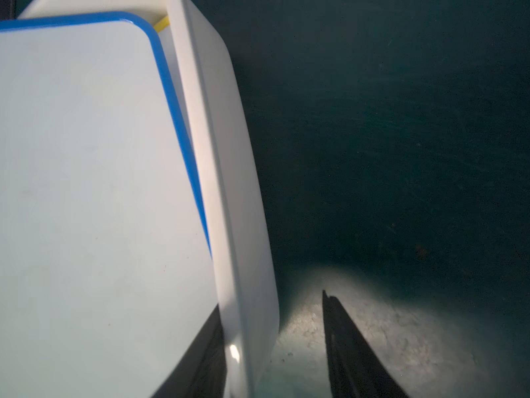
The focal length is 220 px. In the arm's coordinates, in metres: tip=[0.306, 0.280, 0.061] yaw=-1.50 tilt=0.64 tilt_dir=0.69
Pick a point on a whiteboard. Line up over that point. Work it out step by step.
Whiteboard: pixel (58, 172)
Going straight down, the gripper lands at: (272, 316)
Gap right in the image ~ -0.137 m
Gap up in the image ~ 0.060 m
Image right, in the arm's axes = (cos(yaw), sin(yaw)) = (cos(-1.50), sin(-1.50)) = (0.071, -0.997)
Image up, in the arm's axes = (-sin(yaw), cos(yaw)) = (0.997, 0.071)
Move = gap right * image right + gap up * image up = -0.137 * (0.071, -0.997) + 0.060 * (0.997, 0.071) = (0.050, 0.141) m
Goal = tip + move = (0.306, 0.280) + (0.050, 0.141) = (0.356, 0.421) m
Length of the move = sqrt(0.050**2 + 0.141**2) = 0.150 m
Lined up before the move (within 0.02 m)? 0.150 >= 0.02, so no
